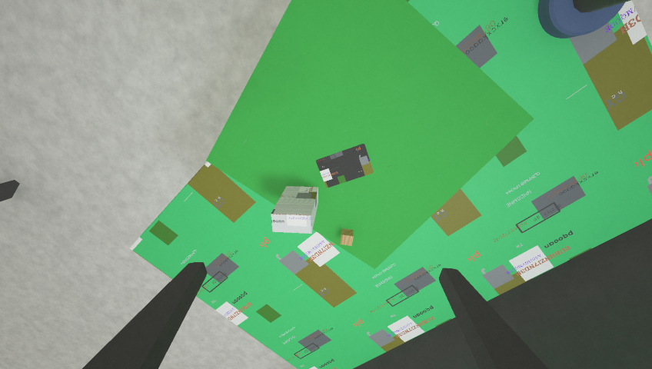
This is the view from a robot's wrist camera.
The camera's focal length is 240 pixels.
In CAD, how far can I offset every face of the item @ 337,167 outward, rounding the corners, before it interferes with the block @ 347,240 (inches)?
about 3.4in

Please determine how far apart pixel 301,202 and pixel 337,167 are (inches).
about 3.5in

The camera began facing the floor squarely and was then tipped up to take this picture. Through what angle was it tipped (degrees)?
about 22 degrees

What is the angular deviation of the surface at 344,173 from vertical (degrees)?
about 90 degrees

